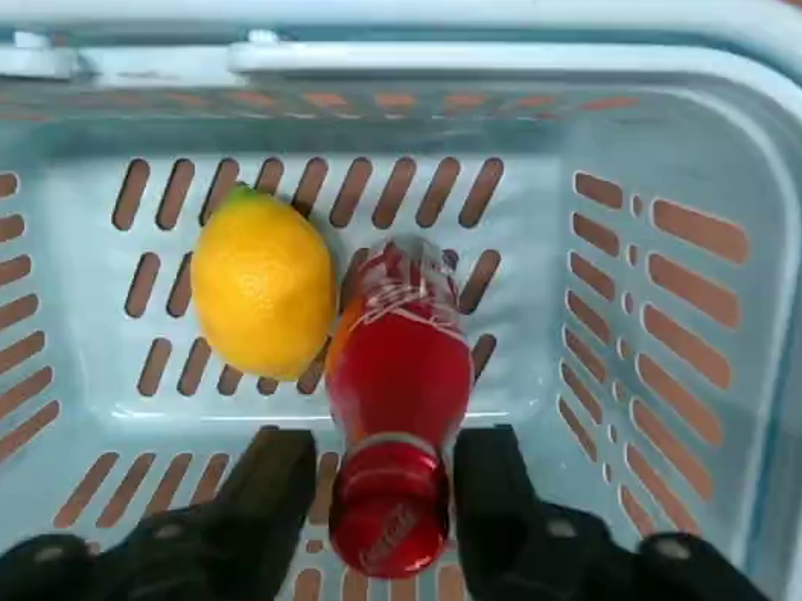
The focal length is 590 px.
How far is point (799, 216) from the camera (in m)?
0.135
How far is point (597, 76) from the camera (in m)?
0.122
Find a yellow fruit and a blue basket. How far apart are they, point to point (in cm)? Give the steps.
Yellow fruit: pixel (262, 282), depth ≈ 24.8 cm
Blue basket: pixel (786, 198), depth ≈ 13.7 cm
Gap in the image plane ≈ 15.5 cm
Depth gap = 24.8 - 13.7 = 11.1 cm
Distance = √(gap in the image plane² + depth gap²) = √(15.5² + 11.1²) = 19.1 cm
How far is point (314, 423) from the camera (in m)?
0.325
